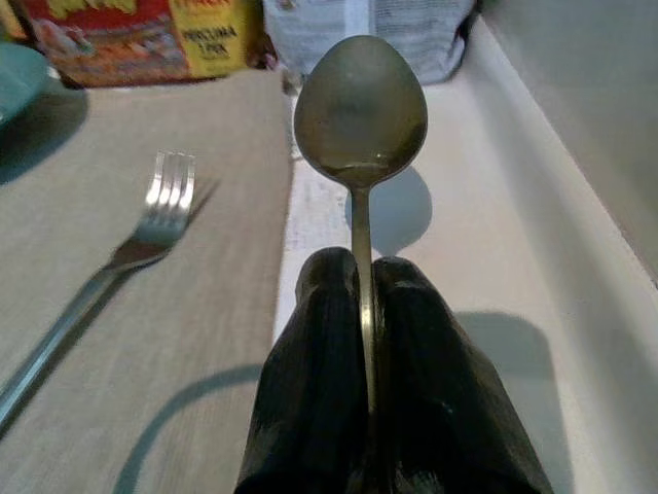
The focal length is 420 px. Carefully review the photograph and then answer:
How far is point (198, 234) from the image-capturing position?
19.8 centimetres

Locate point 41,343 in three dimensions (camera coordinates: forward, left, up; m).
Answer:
(0.161, 0.111, -0.039)

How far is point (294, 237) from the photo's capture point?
19.6 centimetres

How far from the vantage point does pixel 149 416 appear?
13.6cm

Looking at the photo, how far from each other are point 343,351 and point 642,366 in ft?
0.324

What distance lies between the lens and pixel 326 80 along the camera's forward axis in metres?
0.141

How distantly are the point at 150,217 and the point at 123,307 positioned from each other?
0.050 metres

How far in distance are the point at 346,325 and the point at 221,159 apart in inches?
7.72

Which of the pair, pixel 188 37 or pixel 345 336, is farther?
pixel 188 37

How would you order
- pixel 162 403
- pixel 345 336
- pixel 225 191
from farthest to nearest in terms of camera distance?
pixel 225 191
pixel 162 403
pixel 345 336

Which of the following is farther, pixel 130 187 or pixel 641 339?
pixel 130 187

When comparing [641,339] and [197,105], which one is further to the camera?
[197,105]

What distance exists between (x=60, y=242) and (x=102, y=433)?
111 millimetres

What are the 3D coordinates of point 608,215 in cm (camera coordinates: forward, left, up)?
(14.2, -9.8, 1.0)

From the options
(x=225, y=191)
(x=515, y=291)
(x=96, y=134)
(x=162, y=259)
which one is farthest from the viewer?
(x=96, y=134)

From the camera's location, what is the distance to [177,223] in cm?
19.8

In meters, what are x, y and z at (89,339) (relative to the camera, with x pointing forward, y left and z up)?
(0.160, 0.091, -0.037)

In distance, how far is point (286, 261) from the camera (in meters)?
0.184

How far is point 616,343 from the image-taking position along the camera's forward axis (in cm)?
12.3

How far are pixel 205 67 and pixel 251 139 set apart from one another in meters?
0.115

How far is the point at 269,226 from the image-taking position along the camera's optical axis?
0.198 meters

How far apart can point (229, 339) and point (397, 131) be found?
0.095 meters

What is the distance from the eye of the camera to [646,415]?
4.30 inches
